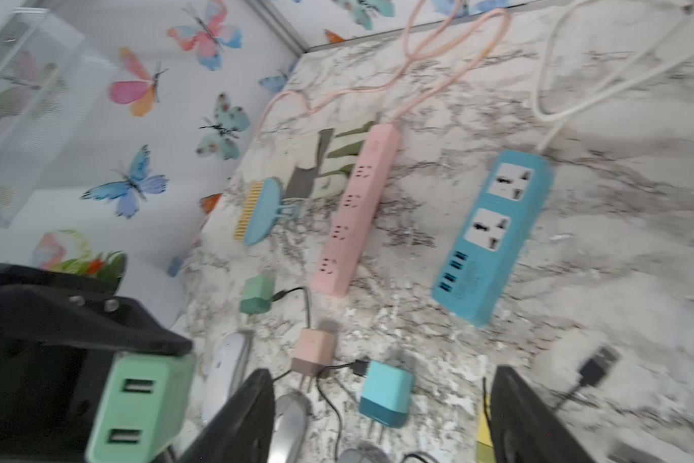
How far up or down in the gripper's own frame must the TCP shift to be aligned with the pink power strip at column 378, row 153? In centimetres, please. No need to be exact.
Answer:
The TCP, moving up or down in the gripper's own frame to center on the pink power strip at column 378, row 153, needs to go 7 centimetres down.
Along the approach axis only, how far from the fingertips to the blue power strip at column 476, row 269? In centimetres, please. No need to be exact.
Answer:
It's 19 centimetres.
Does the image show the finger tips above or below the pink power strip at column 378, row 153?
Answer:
The finger tips appear below the pink power strip at column 378, row 153 in the image.
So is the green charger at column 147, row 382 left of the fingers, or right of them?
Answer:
Easy: left.
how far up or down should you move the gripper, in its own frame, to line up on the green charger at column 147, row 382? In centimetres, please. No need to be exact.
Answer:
In gripper coordinates, the vertical correction needed to align with the green charger at column 147, row 382 is 4 centimetres down.
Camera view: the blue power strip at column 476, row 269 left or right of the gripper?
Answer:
Easy: right.
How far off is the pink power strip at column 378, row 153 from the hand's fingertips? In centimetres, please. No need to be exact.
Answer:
Approximately 38 centimetres.
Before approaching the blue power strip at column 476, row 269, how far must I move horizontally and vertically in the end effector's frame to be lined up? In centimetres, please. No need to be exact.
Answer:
It's 9 centimetres to the right and 11 centimetres down.
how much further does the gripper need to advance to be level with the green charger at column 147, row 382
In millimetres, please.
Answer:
The green charger at column 147, row 382: 32 millimetres.
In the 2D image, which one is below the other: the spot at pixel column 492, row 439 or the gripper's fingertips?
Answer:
In the 2D image, the spot at pixel column 492, row 439 is below the gripper's fingertips.
